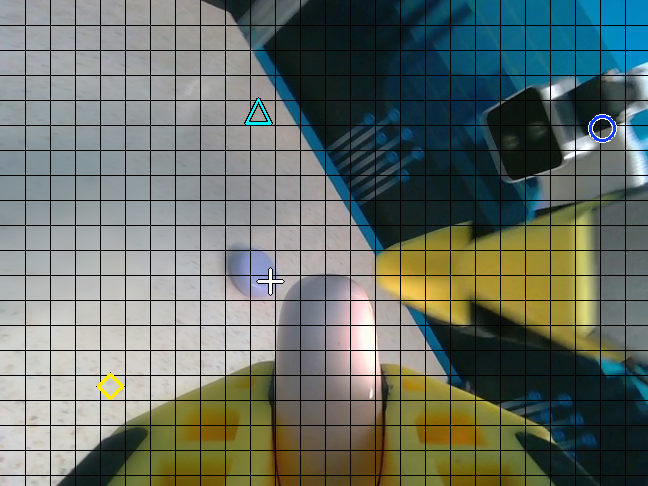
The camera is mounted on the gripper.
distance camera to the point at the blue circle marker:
0.17 m
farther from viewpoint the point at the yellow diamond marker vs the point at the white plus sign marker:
the point at the white plus sign marker
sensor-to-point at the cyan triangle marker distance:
0.57 m
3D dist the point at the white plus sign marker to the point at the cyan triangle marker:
0.30 m
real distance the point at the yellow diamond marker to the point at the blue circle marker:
0.30 m
